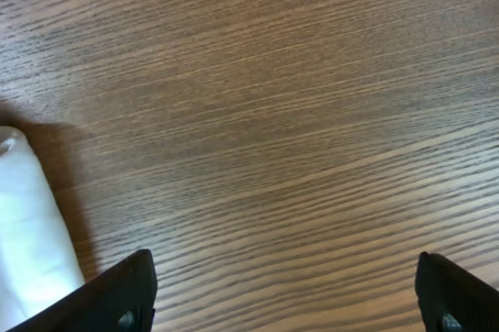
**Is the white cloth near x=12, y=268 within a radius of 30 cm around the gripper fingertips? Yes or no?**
yes

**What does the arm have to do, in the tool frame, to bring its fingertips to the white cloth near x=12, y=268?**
left: 15.1 cm, down: 7.2 cm, forward: 7.0 cm

